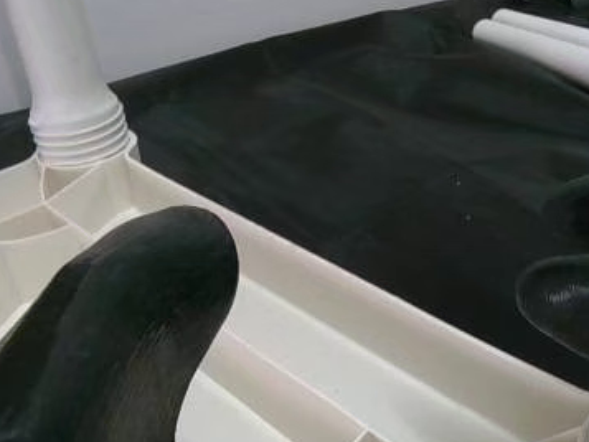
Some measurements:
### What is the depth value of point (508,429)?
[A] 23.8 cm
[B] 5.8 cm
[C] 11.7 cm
[A] 23.8 cm

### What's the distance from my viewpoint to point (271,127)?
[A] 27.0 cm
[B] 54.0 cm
[B] 54.0 cm

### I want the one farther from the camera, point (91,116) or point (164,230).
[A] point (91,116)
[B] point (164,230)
[A] point (91,116)

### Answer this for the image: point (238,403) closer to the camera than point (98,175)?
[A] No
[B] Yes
[B] Yes

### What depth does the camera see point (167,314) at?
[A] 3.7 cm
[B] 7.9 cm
[B] 7.9 cm

